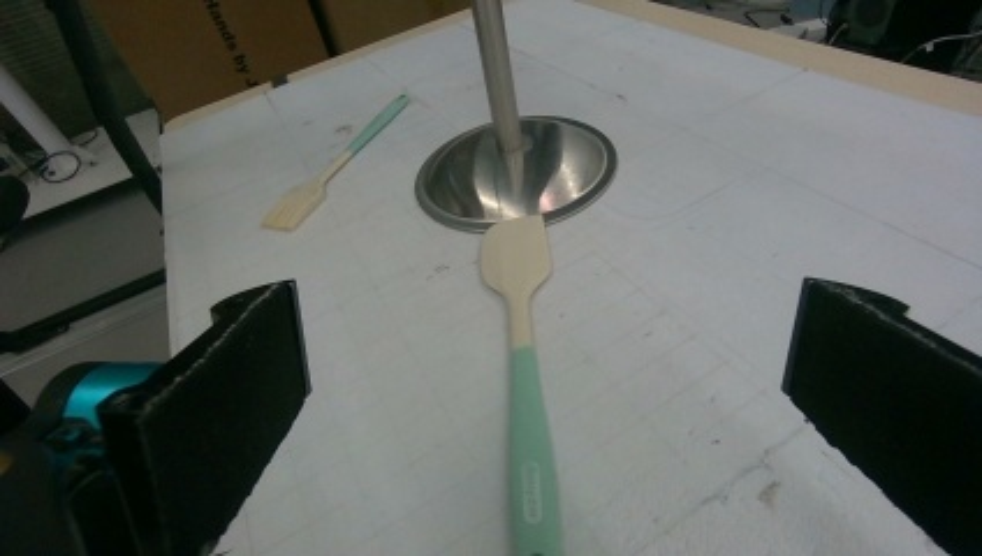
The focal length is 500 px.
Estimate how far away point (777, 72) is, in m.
0.402
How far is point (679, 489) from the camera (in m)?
0.188
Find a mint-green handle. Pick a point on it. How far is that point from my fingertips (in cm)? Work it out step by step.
Where the fingertips would meet: pixel (530, 315), depth ≈ 11.2 cm
Mint-green handle: pixel (536, 524), depth ≈ 18.3 cm
Ahead = object depth − fingertip depth = 18.3 − 11.2 = 7.1 cm
Right of the fingertips ≈ 0.8 cm
Down from the fingertips ≈ 8.2 cm
Distance = √(ahead² + right² + down²) = √(7.1² + 0.8² + 8.2²) = 10.9 cm
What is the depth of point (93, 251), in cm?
150.9
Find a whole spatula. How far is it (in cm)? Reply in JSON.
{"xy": [517, 265], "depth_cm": 29.0}
